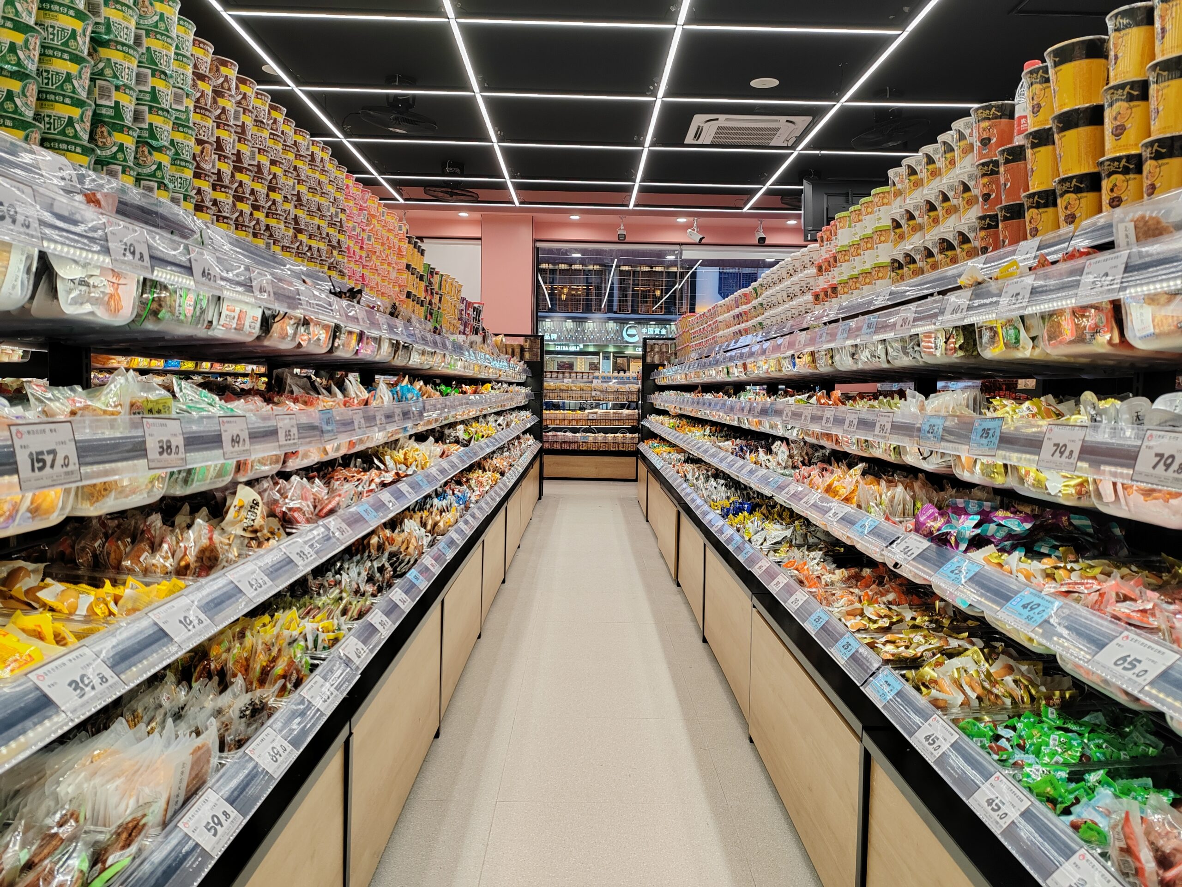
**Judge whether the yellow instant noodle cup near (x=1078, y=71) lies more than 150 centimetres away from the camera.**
No

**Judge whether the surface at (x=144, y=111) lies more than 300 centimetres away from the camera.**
No

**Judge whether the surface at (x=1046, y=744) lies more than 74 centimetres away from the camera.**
Yes

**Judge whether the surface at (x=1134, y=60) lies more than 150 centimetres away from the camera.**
No

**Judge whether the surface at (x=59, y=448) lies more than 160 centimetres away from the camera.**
No

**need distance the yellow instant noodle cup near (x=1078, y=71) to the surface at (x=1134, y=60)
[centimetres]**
9.9

